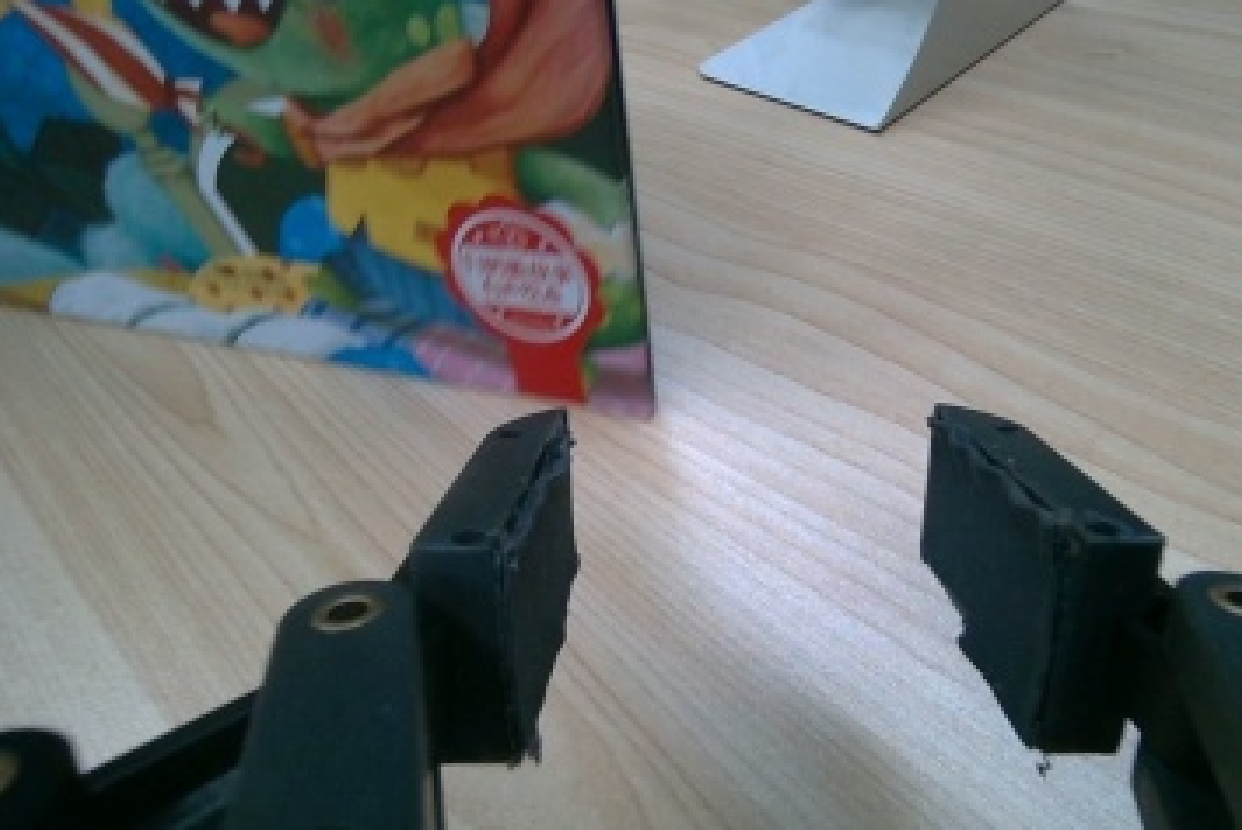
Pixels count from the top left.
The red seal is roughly 3.8 centimeters across.
